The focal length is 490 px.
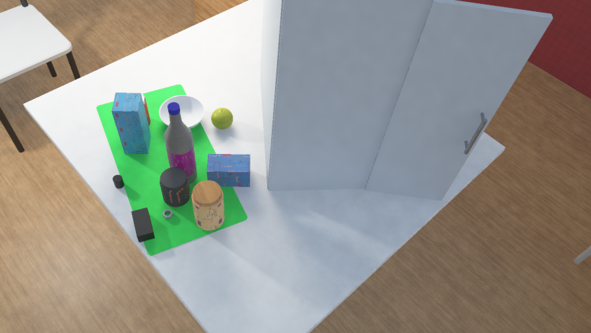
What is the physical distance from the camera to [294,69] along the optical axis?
3.571 ft

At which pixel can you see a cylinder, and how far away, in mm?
(118, 181), 1403 mm

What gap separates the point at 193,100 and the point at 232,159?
1.017 ft

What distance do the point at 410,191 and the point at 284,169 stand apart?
0.40 m

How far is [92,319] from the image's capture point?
1.97m

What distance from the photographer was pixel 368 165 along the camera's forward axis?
4.634 feet

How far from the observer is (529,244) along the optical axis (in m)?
2.37

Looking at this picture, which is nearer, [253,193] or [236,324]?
[236,324]

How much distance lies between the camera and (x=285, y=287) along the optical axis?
129.8cm

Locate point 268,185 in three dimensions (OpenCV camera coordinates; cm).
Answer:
(-8.2, 5.8, 146.3)

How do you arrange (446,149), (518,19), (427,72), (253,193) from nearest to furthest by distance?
1. (518,19)
2. (427,72)
3. (446,149)
4. (253,193)

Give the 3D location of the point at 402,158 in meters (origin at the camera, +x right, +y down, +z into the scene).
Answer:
(0.300, -0.021, 1.364)

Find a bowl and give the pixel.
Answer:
[188,110]

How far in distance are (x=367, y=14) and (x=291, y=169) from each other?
0.54 meters

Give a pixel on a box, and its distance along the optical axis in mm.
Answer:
(142, 224), 1328 mm

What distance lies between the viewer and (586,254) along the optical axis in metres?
2.25

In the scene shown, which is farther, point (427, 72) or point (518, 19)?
point (427, 72)

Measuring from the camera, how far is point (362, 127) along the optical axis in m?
1.27

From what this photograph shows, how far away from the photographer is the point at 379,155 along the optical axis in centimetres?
136.3

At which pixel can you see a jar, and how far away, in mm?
(175, 187), 1333 mm

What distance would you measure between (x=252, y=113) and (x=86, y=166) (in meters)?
0.55
